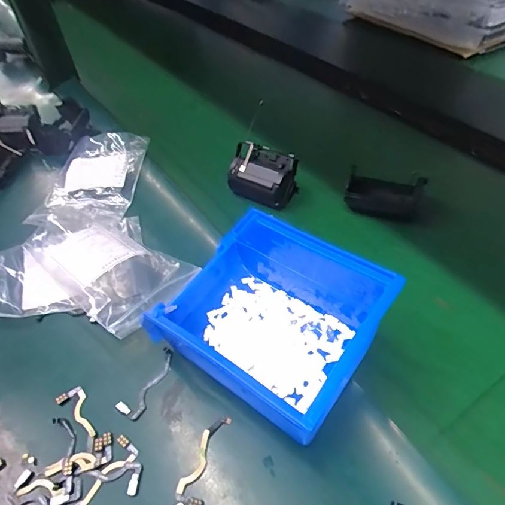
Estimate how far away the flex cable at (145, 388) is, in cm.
28.3
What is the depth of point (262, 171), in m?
0.40
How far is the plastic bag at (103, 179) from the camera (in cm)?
45.0
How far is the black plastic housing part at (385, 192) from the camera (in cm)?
39.0
